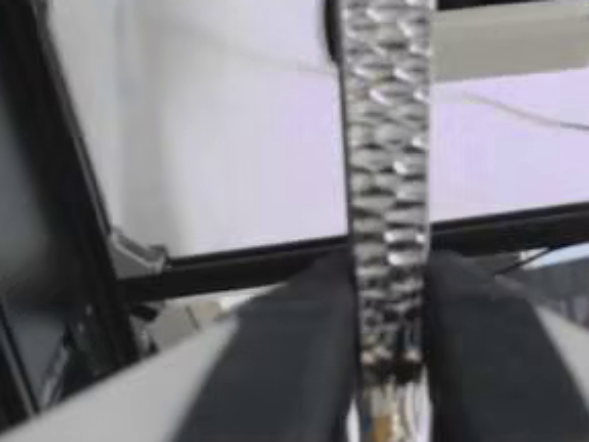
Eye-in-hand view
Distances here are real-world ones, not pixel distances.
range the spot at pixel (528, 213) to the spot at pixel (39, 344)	294 mm
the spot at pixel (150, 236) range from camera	902 mm
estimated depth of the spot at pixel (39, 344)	710 mm
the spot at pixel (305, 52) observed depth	875 mm
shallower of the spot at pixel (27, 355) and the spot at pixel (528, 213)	The spot at pixel (27, 355)
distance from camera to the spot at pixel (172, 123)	904 mm
